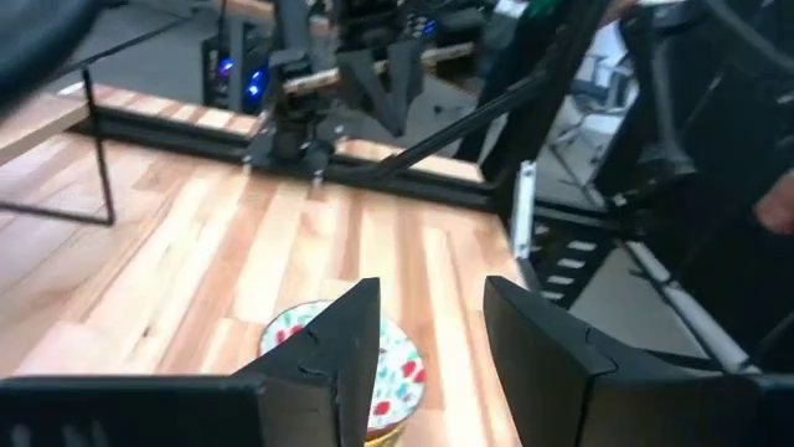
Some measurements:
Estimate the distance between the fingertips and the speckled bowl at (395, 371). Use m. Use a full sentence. The speckled bowl at (395, 371) lies roughly 0.229 meters from the fingertips.
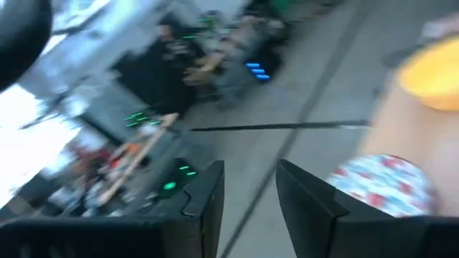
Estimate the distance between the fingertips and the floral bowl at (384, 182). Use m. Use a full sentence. The floral bowl at (384, 182) lies roughly 0.246 meters from the fingertips.
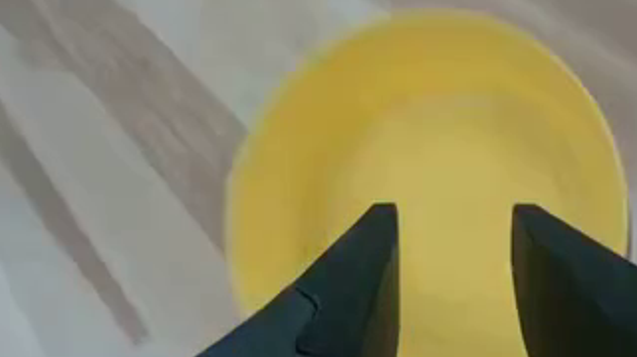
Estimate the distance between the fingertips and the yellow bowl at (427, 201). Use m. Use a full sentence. The yellow bowl at (427, 201) lies roughly 0.122 meters from the fingertips.
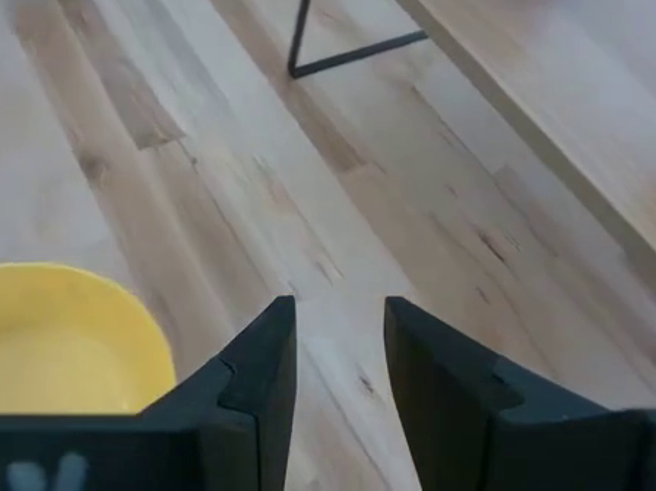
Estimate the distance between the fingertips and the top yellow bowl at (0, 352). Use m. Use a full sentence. The top yellow bowl at (0, 352) lies roughly 0.181 meters from the fingertips.
